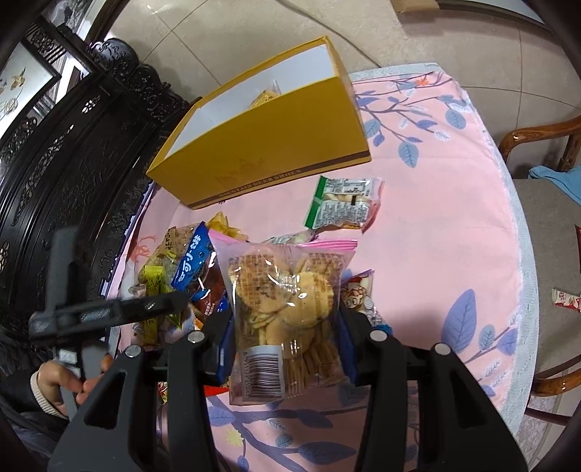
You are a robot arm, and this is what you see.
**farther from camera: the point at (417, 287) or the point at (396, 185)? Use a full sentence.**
Comparing the point at (417, 287) with the point at (396, 185), the object at greater depth is the point at (396, 185).

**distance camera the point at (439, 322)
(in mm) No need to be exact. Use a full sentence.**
From the lens, the point at (439, 322) is about 142 mm away.

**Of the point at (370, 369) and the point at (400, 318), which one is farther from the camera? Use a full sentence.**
Comparing the point at (400, 318) with the point at (370, 369), the object at greater depth is the point at (400, 318).

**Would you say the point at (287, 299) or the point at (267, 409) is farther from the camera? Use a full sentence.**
In this photo, of the point at (287, 299) and the point at (267, 409), the more distant one is the point at (267, 409).

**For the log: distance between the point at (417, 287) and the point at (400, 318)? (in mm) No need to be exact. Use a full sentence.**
Measured point to point, the point at (417, 287) and the point at (400, 318) are 30 mm apart.

